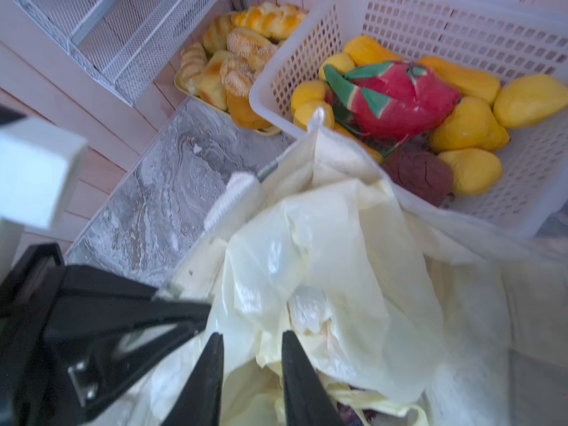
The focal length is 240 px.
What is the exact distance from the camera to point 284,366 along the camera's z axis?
0.269 ft

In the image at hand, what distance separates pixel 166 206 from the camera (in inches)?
17.06

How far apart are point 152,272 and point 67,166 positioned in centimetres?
39.1

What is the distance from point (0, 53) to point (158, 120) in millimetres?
273

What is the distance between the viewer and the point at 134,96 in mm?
335

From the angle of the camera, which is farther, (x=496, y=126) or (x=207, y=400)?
(x=496, y=126)

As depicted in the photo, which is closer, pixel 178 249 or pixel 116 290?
pixel 116 290

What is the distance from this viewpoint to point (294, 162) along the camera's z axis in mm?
140

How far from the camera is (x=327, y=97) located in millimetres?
369

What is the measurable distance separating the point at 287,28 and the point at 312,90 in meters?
0.165

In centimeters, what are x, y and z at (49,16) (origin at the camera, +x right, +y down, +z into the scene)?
(-29.5, -23.4, 25.8)

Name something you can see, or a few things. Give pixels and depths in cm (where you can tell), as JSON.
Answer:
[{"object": "purple scrap", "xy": [348, 412], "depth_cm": 20.9}, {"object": "pale-yellow plastic bag", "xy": [333, 258]}]

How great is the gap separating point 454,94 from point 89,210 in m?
0.687

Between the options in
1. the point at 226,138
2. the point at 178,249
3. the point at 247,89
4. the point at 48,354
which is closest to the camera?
the point at 48,354

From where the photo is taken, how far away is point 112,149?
1.548 ft

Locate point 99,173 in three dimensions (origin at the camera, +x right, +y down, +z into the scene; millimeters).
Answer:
(-410, -82, 475)

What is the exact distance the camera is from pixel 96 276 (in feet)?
0.381

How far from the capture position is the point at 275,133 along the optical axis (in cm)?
42.8
